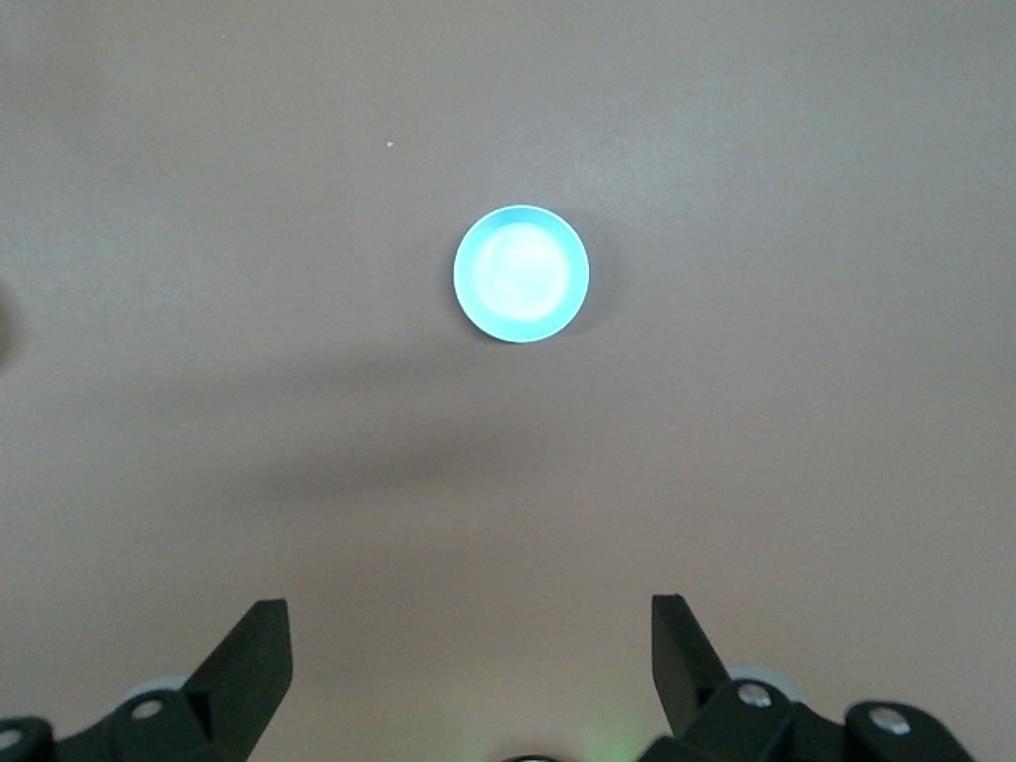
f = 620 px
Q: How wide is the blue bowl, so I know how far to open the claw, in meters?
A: 0.125 metres.
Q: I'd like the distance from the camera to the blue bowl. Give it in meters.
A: 0.583 metres.
